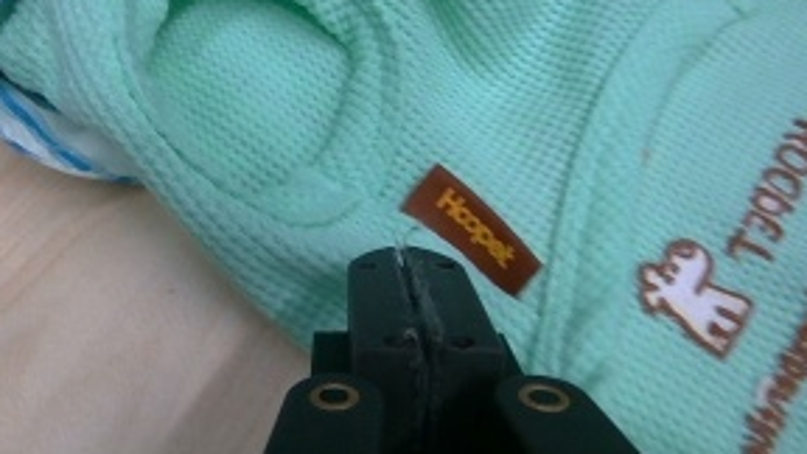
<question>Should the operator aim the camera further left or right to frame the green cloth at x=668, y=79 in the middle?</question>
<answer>Right.</answer>
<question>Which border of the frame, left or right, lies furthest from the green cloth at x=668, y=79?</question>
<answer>Left.</answer>
